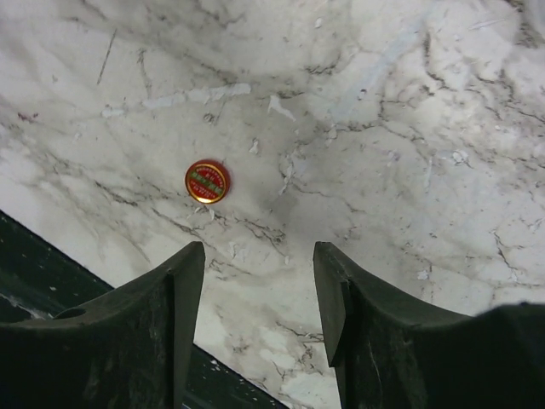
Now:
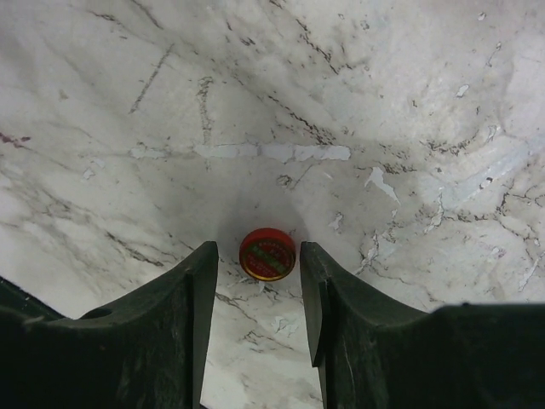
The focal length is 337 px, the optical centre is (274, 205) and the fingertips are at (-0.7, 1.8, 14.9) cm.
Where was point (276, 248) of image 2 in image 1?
[210, 171]
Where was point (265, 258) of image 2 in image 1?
[204, 182]
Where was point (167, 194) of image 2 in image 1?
[130, 143]
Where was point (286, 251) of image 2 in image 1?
[218, 174]
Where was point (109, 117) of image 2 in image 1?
[84, 89]
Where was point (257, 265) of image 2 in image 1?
[199, 189]
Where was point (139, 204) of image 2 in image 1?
[113, 155]
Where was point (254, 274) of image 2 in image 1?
[200, 199]
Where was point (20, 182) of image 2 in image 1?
[35, 150]
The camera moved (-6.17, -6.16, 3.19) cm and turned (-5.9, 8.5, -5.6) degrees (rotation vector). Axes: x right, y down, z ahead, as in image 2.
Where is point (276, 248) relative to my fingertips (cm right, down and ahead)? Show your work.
Same point in image 1: (210, 171)
Lens distortion: small
With the camera's turn undone = (210, 171) rotated by (5.9, -8.5, 5.6) degrees = (160, 124)
Shift in y = 124 - 248 = -124 px
Pixels from centre = 124 - 205 = -81 px
Depth = (focal length · move down - pixels from centre · move ahead) / shift = (337 · (-6.16) - (-81) · 3.19) / (-124) = (-2075.92 - (-258.39)) / (-124) = -1817.53 / (-124) = 14.7 cm
Right of the camera = (x - centre x) · depth / focal length = (276 - 274) · 14.7 / 337 = 0.1 cm
Down from the camera = (y - centre y) · depth / focal length = (248 - 205) · 14.7 / 337 = 1.9 cm
From the fingertips = (right, down, depth) - fingertips = (0.1, 1.9, 14.7) - (-0.7, 1.8, 14.9) = (0.8, 0.1, -0.2) cm
Between the fingers? yes
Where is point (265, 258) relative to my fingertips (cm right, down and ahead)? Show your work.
Same point in image 1: (204, 182)
Lens distortion: small
With the camera's turn undone = (204, 182) rotated by (5.9, -8.5, 5.6) degrees = (153, 135)
Shift in y = 135 - 258 = -123 px
Pixels from centre = 135 - 205 = -70 px
Depth = (focal length · move down - pixels from centre · move ahead) / shift = (337 · (-6.16) - (-70) · 3.19) / (-123) = (-2075.92 - (-223.3)) / (-123) = -1852.62 / (-123) = 15.1 cm
Right of the camera = (x - centre x) · depth / focal length = (265 - 274) · 15.1 / 337 = -0.4 cm
Down from the camera = (y - centre y) · depth / focal length = (258 - 205) · 15.1 / 337 = 2.4 cm
From the fingertips = (right, down, depth) - fingertips = (-0.4, 2.4, 15.1) - (-0.7, 1.8, 14.9) = (0.3, 0.6, 0.2) cm
Between the fingers? yes
